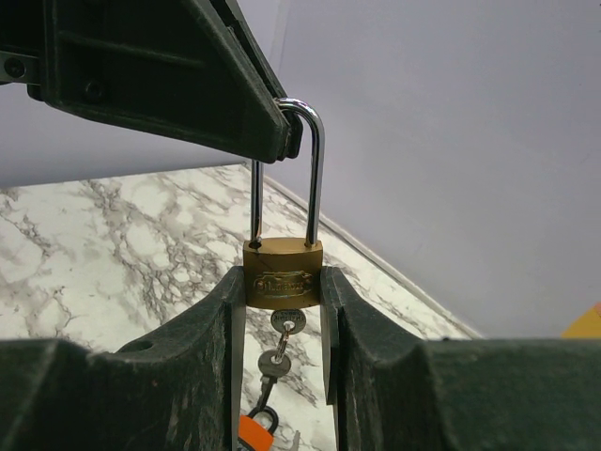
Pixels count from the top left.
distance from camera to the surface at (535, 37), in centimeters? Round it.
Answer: about 51cm
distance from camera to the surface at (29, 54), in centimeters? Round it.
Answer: about 13cm
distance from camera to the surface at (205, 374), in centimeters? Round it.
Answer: about 8cm
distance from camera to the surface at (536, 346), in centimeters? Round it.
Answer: about 3cm
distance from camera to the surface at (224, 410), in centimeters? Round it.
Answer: about 10cm
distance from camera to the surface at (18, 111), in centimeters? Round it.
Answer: about 56cm
